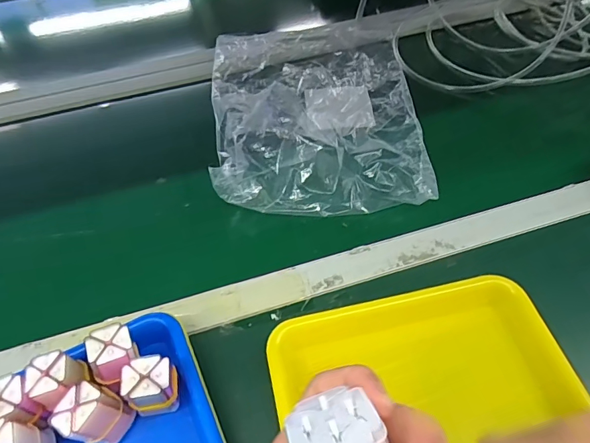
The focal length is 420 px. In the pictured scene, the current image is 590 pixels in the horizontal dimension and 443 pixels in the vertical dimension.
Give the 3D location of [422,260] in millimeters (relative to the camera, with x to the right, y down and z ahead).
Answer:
(140, 42, 460)

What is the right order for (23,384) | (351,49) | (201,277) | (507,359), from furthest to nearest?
(351,49)
(201,277)
(507,359)
(23,384)

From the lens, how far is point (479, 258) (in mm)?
466

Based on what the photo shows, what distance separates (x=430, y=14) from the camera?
77.8 centimetres

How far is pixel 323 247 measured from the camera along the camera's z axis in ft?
1.604

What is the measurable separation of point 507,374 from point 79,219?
505 mm

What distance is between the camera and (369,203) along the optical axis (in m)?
0.507

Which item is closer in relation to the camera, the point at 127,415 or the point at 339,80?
the point at 127,415

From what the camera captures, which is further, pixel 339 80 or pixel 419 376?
pixel 339 80

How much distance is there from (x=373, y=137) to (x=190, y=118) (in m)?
0.283

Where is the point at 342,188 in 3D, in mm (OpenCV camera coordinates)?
(59, -41, 515)

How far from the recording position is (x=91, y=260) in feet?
1.625

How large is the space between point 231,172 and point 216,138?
0.125m

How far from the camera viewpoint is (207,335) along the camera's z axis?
1.376 ft

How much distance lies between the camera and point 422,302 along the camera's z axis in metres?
0.419

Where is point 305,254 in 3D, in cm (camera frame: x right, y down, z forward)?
(1.2, 3.9, 48.8)

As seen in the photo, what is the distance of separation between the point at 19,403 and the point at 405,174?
1.400 feet

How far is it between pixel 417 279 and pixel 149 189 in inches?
13.97

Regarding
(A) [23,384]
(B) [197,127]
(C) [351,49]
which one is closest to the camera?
(A) [23,384]

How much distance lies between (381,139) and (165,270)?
13.08 inches

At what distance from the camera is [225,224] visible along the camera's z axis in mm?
522

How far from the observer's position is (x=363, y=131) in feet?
1.944
